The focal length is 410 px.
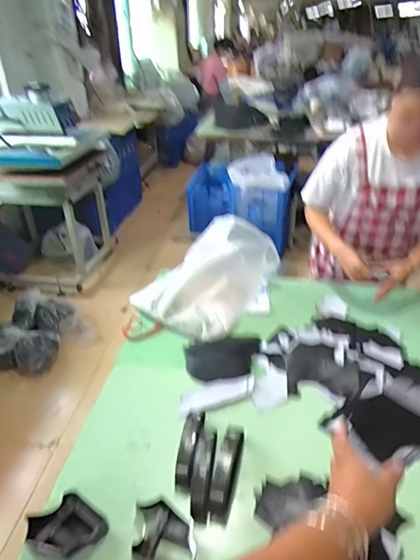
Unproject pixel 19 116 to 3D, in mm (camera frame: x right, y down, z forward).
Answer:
(-1019, -875, 2170)

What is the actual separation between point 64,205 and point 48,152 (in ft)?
1.39

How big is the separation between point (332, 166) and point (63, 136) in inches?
64.76

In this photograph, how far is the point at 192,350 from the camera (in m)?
1.16

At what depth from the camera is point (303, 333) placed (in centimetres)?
116.8

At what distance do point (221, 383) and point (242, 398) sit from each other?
7.0 cm

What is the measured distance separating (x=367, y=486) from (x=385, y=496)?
2.0 centimetres

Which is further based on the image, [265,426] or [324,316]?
[324,316]

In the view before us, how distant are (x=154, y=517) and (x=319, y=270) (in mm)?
1097

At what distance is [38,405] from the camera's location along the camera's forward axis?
1845 mm

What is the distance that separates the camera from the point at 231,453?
829 millimetres

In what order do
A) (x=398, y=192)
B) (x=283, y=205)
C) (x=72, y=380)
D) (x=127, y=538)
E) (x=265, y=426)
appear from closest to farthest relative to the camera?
(x=127, y=538), (x=265, y=426), (x=398, y=192), (x=72, y=380), (x=283, y=205)

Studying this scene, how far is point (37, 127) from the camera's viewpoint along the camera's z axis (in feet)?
7.28

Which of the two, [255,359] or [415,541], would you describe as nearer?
[415,541]

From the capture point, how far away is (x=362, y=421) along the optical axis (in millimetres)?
632

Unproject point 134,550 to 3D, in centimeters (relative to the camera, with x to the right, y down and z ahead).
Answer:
(-12.8, 45.9, 69.0)

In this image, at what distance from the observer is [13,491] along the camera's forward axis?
1544 mm

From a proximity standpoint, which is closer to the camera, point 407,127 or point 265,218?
point 407,127

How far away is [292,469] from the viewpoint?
850 millimetres

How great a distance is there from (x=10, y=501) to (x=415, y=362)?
1504mm

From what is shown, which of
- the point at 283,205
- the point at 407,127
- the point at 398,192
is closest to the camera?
the point at 407,127

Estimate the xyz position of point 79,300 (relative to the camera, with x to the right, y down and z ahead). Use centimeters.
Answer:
(-83.1, 12.8, 259.2)

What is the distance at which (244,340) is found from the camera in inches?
47.76
